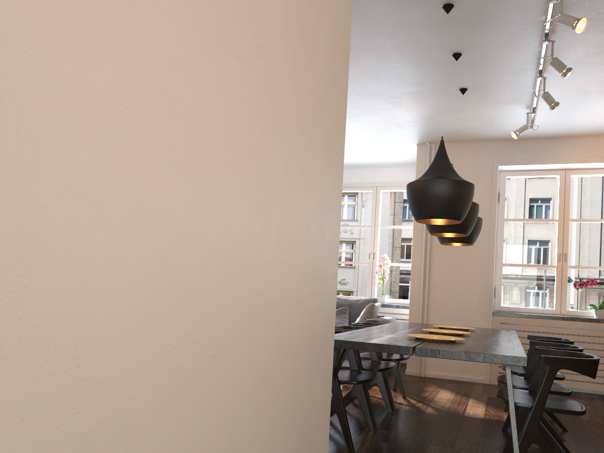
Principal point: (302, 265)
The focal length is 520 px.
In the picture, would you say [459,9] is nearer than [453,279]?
Yes

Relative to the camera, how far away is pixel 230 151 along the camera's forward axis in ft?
2.56

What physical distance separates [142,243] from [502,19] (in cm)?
358

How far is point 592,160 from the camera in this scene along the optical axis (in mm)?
5653

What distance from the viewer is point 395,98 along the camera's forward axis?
16.1 ft

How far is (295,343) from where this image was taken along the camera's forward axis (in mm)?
1055

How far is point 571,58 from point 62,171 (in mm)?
4356

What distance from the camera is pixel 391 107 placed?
203 inches

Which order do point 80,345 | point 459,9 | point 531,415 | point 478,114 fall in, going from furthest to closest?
point 478,114, point 459,9, point 531,415, point 80,345

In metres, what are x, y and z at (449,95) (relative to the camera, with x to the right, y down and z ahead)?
(1.35, -1.56, 4.76)

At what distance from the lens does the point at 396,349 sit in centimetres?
275

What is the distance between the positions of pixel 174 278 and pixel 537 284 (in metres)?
56.4

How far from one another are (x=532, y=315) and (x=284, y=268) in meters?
5.47

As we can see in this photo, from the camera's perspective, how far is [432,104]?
5.02m

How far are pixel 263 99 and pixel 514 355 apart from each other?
7.07 ft

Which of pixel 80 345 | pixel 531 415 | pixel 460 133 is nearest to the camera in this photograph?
pixel 80 345

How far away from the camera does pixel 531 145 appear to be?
19.3 feet

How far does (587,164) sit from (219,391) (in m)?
6.07

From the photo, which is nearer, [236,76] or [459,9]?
[236,76]

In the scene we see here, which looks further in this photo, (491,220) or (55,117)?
(491,220)

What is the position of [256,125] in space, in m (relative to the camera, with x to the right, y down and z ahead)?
(-0.07, -0.23, 0.86)

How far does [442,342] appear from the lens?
304 centimetres

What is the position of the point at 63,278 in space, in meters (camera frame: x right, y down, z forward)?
(-0.23, 0.01, 0.49)
